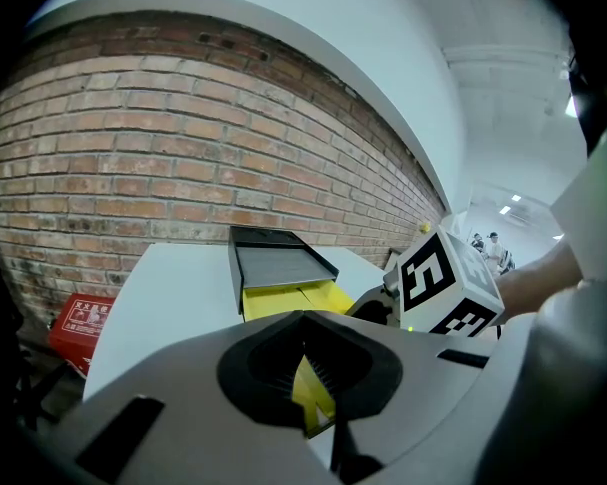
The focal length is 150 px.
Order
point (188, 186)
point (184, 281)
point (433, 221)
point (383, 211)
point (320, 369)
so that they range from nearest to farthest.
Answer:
point (320, 369) < point (184, 281) < point (188, 186) < point (383, 211) < point (433, 221)

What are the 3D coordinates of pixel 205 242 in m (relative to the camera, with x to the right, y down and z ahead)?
(-0.301, 0.001, 0.416)

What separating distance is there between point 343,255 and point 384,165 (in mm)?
551

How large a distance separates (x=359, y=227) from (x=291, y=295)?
610 millimetres

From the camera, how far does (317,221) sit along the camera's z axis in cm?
61.8

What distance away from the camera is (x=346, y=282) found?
1.434 ft

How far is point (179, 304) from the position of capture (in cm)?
20.5

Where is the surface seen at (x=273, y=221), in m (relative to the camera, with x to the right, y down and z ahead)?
(-0.104, -0.073, 0.514)

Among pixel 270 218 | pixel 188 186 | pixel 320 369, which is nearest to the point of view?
pixel 320 369

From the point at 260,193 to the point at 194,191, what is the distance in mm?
195

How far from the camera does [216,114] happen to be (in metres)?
0.292

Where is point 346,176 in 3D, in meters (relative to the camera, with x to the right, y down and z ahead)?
(0.186, -0.284, 0.607)

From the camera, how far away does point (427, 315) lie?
8.1 centimetres

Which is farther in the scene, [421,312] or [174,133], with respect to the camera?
[174,133]

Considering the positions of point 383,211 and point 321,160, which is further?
point 383,211

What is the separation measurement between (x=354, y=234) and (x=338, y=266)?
1.057 ft

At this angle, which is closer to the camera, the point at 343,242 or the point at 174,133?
the point at 174,133

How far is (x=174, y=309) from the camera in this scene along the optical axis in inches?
7.54

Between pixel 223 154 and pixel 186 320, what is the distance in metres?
0.403

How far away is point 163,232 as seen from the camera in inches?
13.24

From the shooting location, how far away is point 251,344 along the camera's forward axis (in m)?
0.067

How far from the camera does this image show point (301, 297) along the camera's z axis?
1.021 ft

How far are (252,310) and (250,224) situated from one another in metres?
0.306
